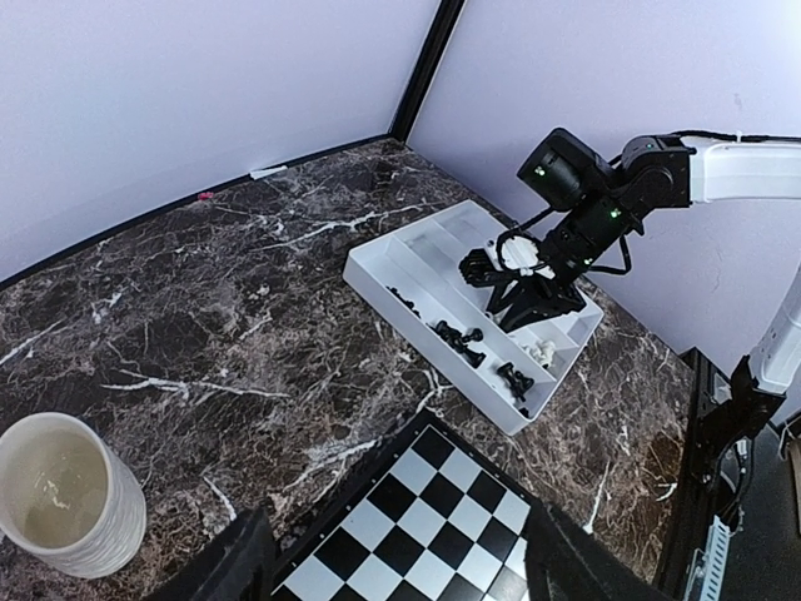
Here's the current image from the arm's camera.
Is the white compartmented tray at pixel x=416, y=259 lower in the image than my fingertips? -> No.
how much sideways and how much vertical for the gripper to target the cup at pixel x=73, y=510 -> Left: 0.235 m, then down: 0.145 m.
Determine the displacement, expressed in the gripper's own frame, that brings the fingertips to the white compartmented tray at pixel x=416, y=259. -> Right: 0.026 m, then down: 0.073 m, then forward: 0.423 m.
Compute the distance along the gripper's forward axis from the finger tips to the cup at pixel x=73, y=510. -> 0.084 m.
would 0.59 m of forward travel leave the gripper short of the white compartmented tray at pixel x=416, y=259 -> No.
